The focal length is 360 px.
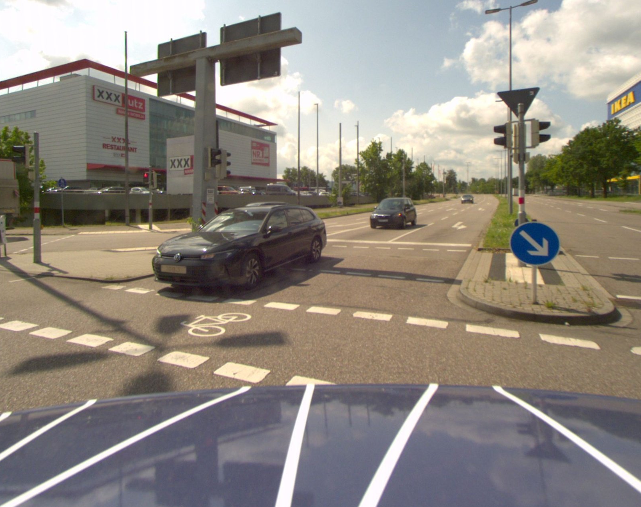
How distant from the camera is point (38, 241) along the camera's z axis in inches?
635

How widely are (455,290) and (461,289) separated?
17cm

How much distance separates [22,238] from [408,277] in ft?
61.7

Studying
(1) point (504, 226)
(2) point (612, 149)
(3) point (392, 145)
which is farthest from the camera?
(2) point (612, 149)

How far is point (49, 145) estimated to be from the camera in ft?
248

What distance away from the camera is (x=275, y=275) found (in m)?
7.24

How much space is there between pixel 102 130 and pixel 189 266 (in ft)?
276

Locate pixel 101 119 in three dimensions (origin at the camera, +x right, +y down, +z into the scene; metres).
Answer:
(-46.30, -28.19, 72.41)

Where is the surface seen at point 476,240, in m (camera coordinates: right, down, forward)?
(6.75, -0.63, 16.03)

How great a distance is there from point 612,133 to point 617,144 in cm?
294

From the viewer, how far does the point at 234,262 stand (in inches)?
238

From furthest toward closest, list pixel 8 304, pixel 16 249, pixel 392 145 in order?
pixel 392 145
pixel 16 249
pixel 8 304

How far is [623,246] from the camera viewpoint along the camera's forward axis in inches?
539

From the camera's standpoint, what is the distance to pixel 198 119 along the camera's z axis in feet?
32.4

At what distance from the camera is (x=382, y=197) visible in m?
57.7

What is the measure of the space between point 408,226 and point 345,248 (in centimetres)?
525

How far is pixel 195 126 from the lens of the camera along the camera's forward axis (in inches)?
390

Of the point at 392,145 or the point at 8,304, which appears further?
the point at 392,145

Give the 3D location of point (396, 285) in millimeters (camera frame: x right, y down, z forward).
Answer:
(1705, 680, 8402)

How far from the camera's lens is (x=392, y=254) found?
42.1ft

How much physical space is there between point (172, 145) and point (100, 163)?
197ft

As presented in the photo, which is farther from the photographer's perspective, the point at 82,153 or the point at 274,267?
the point at 82,153

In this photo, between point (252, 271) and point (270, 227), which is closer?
point (252, 271)
